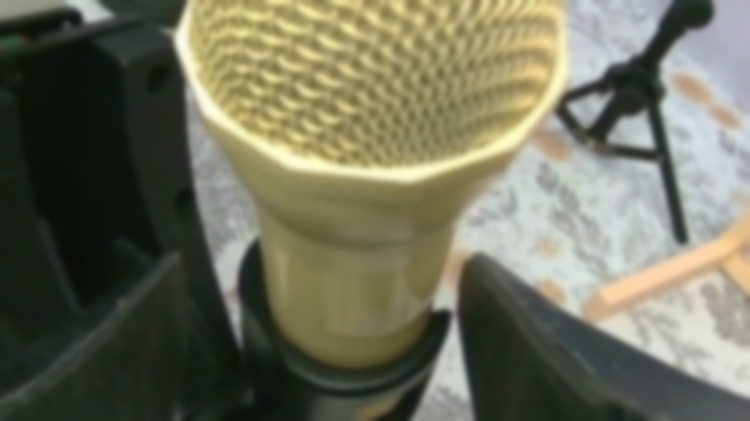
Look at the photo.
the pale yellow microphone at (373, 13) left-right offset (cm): 0.6 to the right
